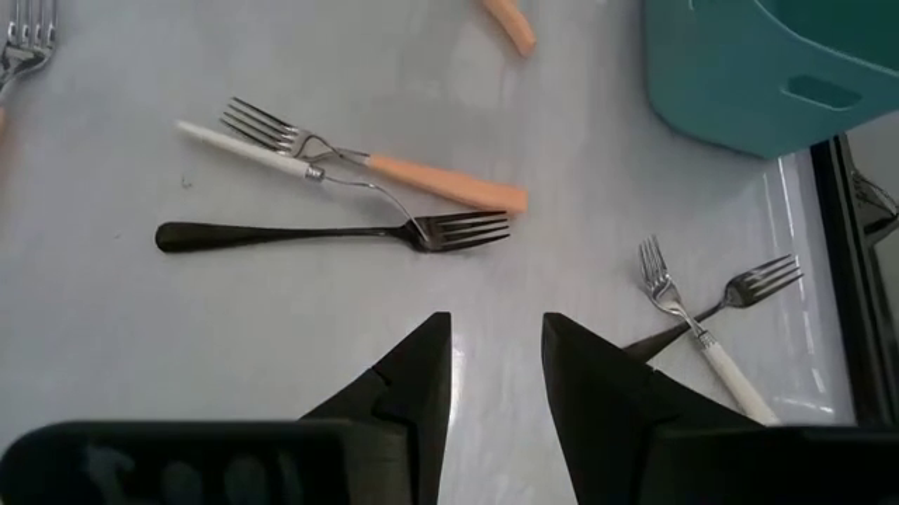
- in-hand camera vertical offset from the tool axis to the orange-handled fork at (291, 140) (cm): 2.1 up
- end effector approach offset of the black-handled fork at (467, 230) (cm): 19.2
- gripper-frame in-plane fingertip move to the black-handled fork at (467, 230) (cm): 0.3 to the left; 3.6 down
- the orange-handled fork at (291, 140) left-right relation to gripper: left
